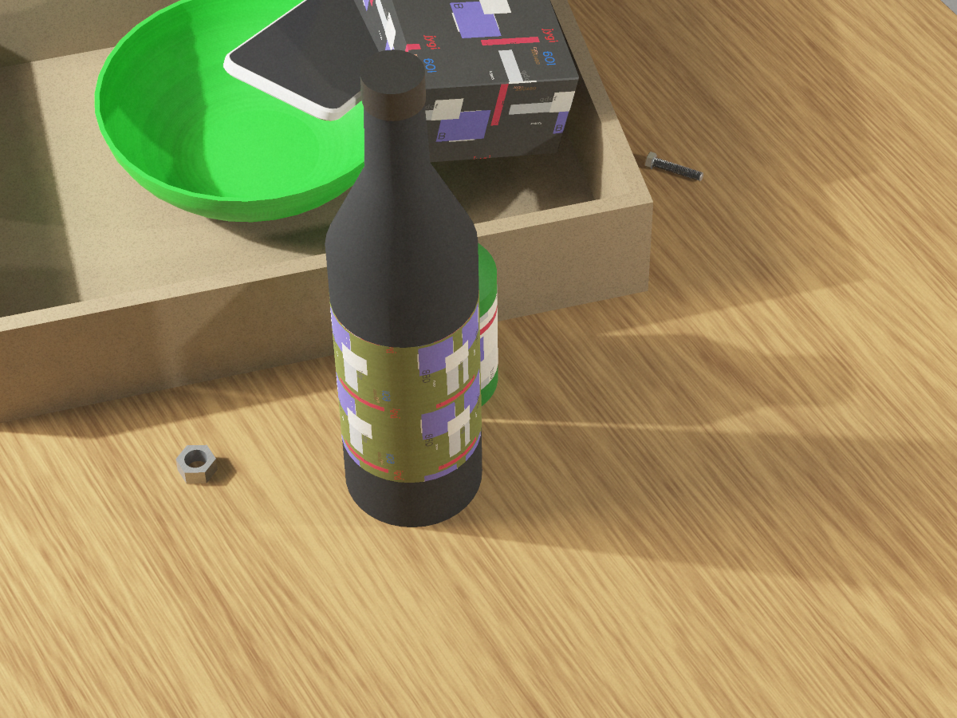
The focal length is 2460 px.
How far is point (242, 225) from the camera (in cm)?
148.2
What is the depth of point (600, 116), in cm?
143.6
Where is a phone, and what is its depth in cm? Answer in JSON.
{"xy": [309, 57], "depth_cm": 143.3}
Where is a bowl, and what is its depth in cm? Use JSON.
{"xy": [218, 119], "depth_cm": 153.6}
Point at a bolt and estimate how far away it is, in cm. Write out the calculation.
Location: (671, 167)
Opposite edges: (646, 159), (701, 177)
Size in the image = √((701 − 646)² + (177 − 159)²) = 58 px
Actual size ≈ 3.6 cm
Distance = focal length × actual size ÷ size in the image = 2460 × 3.6 ÷ 58 = 152.7 cm
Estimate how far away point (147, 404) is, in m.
1.397
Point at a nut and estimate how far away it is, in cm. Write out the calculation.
Location: (194, 456)
Opposite edges: (177, 464), (216, 464)
Size in the image = 216 − 177 = 39 px
Actual size ≈ 2.2 cm
Distance = focal length × actual size ÷ size in the image = 2460 × 2.2 ÷ 39 = 138.8 cm
